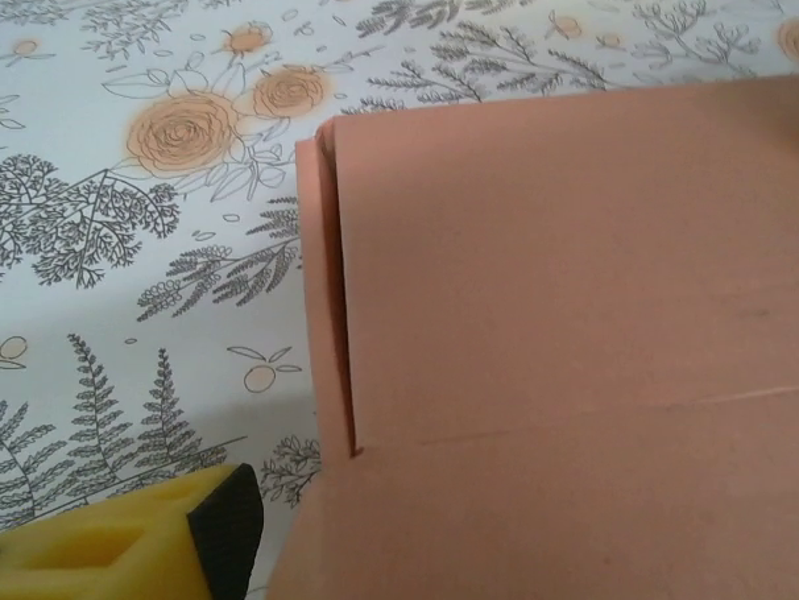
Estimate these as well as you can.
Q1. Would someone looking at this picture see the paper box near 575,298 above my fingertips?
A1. yes

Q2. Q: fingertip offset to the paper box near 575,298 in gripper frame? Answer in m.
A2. right 0.027 / up 0.028 / forward 0.021

